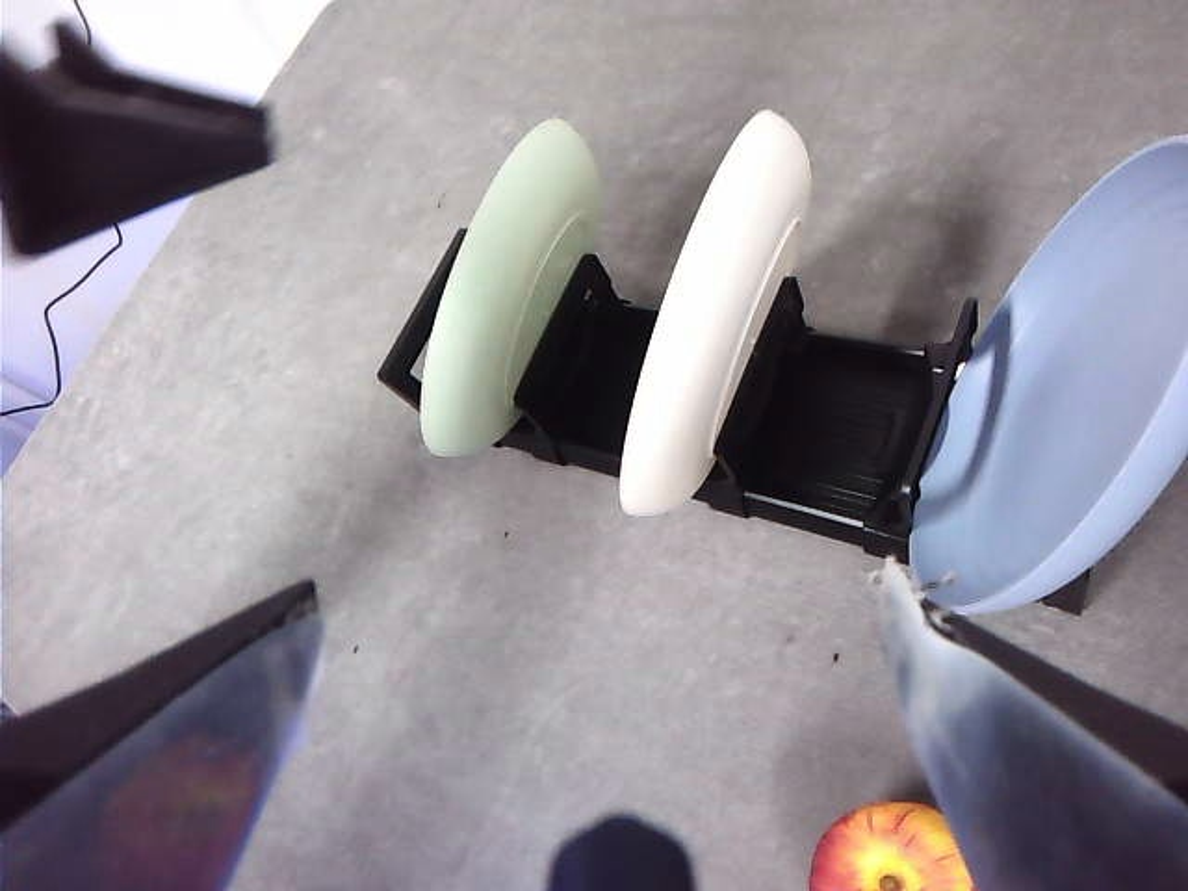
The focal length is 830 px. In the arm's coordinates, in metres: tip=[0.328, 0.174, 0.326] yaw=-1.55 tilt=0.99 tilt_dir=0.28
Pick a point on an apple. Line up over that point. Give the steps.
Apple: pixel (891, 852)
Spot straight below the gripper: (839, 833)
Gap right in the picture: about 0.019 m
Gap up in the picture: about -0.007 m
Picture right, in the arm's axes = (cos(yaw), sin(yaw)) = (cos(-1.55), sin(-1.55)) = (0.021, -1.000)
Picture up, in the arm's axes = (-sin(yaw), cos(yaw)) = (1.000, 0.021)
Move = gap right * picture right + gap up * picture up = 0.019 * (0.021, -1.000) + (-0.007) * (1.000, 0.021) = (-0.007, -0.019) m
New position = tip + move = (0.328, 0.174) + (-0.007, -0.019) = (0.321, 0.155) m
Length of the move = sqrt((-0.007)^2 + (-0.019)^2) = 0.02025 m
Already lined up (within 0.02 m)? 0.02025 >= 0.02, so no
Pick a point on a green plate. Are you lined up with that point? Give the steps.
Green plate: pixel (511, 279)
Spot straight below the gripper: (839, 833)
Gap right in the picture: about -0.104 m
Gap up in the picture: about 0.231 m
Picture right, in the arm's axes = (cos(yaw), sin(yaw)) = (cos(-1.55), sin(-1.55)) = (0.021, -1.000)
Picture up, in the arm's axes = (-sin(yaw), cos(yaw)) = (1.000, 0.021)
Move = gap right * picture right + gap up * picture up = -0.104 * (0.021, -1.000) + 0.231 * (1.000, 0.021) = (0.229, 0.109) m
New position = tip + move = (0.328, 0.174) + (0.229, 0.109) = (0.557, 0.283) m
Length of the move = sqrt(0.229^2 + 0.109^2) = 0.254 m
Lined up (within 0.02 m)? 0.254 >= 0.02, so no
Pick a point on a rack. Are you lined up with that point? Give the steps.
Rack: pixel (836, 437)
Spot straight below the gripper: (839, 833)
Gap right in the picture: about 0.023 m
Gap up in the picture: about 0.202 m
Picture right, in the arm's axes = (cos(yaw), sin(yaw)) = (cos(-1.55), sin(-1.55)) = (0.021, -1.000)
Picture up, in the arm's axes = (-sin(yaw), cos(yaw)) = (1.000, 0.021)
Move = gap right * picture right + gap up * picture up = 0.023 * (0.021, -1.000) + 0.202 * (1.000, 0.021) = (0.202, -0.019) m
New position = tip + move = (0.328, 0.174) + (0.202, -0.019) = (0.530, 0.155) m
Length of the move = sqrt(0.202^2 + (-0.019)^2) = 0.203 m
Lined up (within 0.02 m)? 0.203 >= 0.02, so no
